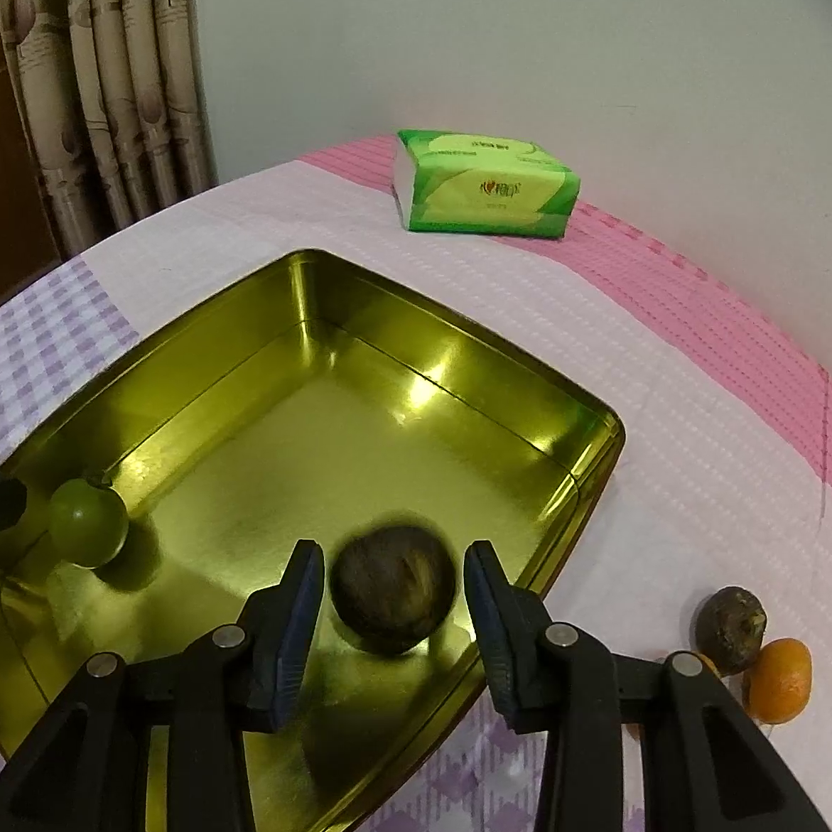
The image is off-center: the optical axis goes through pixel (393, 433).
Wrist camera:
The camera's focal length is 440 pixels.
Q1. Tell me the x, y and z of the green tissue pack as seen from the camera, in mm, with x right, y down, z forward.
A1. (67, -184, 274)

